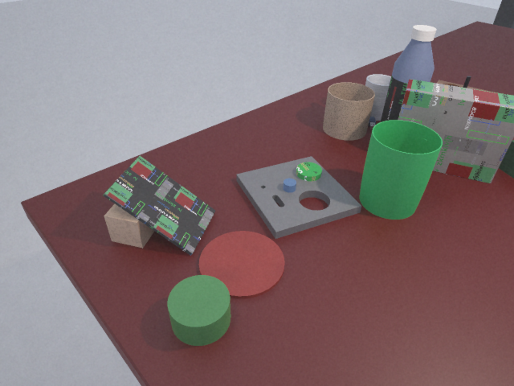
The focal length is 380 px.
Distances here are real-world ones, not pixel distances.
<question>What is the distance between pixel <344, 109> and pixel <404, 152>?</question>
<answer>~194 mm</answer>
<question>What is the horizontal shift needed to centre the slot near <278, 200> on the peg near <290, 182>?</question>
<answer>~29 mm</answer>
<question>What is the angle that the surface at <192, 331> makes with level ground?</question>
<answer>~90 degrees</answer>
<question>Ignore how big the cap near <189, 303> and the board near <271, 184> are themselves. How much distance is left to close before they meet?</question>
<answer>~99 mm</answer>
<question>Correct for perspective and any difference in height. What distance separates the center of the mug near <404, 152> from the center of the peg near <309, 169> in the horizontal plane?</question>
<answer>~106 mm</answer>
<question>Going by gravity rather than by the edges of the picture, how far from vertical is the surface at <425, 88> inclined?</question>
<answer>~89 degrees</answer>
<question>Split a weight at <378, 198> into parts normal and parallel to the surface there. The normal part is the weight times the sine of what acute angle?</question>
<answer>~3 degrees</answer>
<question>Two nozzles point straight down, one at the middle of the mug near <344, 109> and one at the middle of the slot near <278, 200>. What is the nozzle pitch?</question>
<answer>~235 mm</answer>
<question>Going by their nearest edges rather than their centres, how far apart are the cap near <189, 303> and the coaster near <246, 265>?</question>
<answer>~4 mm</answer>
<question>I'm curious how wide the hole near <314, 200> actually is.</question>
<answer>~39 mm</answer>
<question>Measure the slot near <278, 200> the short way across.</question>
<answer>~8 mm</answer>
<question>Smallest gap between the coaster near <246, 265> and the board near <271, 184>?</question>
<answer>~7 mm</answer>
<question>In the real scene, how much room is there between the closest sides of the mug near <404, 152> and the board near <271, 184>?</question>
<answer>~10 mm</answer>
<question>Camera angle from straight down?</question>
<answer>~52 degrees</answer>
